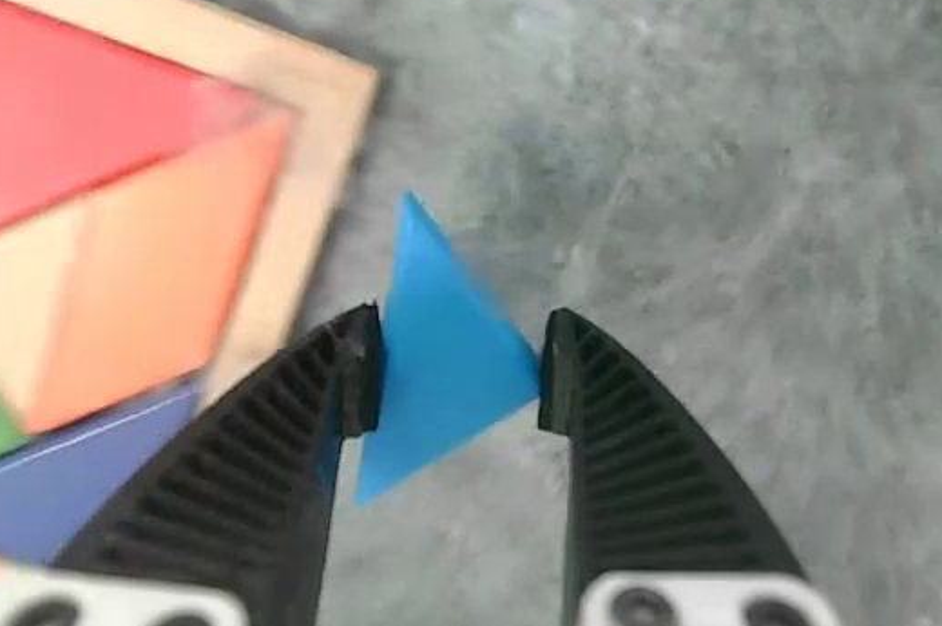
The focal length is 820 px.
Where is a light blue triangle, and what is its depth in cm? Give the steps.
Location: (437, 359)
Edge pixels: (382, 347), (537, 369)
Size in pixels = √((537 - 382)² + (369 - 347)²) = 157 px
Physical size ≈ 2.3 cm
Distance = focal length × physical size / size in pixels = 820 × 2.3 / 157 = 12.0 cm
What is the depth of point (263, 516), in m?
0.09
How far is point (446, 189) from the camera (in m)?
0.14
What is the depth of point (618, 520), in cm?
8.6
